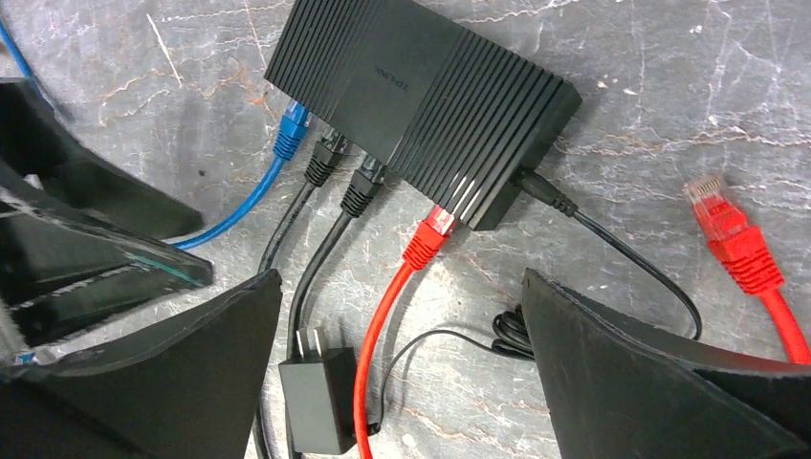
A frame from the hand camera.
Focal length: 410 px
**Check the distance from my fingertips to the red plug seen at (735, 243).**
approx. 11.5 cm

**From the camera, how far is the black adapter seen at (317, 373)?**
approx. 21.1 cm

**Left or right of the gripper: the black adapter seen at (317, 373)?**
left

